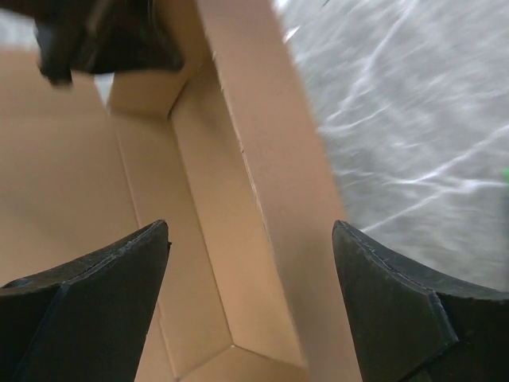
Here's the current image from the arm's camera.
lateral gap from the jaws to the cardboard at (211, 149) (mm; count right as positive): -40
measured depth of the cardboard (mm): 282
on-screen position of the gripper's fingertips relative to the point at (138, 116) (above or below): below
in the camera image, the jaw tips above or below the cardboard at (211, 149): below
